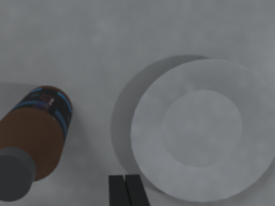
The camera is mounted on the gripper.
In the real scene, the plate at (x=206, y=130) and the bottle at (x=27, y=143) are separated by 21.5 cm, point to point.
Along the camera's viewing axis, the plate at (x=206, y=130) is 36.4 cm out.
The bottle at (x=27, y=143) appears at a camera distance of 20.5 cm.
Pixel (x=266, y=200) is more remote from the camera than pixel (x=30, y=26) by 7.7 cm.
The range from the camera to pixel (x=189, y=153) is 36.8 cm.
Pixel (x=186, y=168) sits 37.0 cm from the camera.
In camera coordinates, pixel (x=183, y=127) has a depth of 36.0 cm.
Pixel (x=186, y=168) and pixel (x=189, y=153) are 1.8 cm apart.
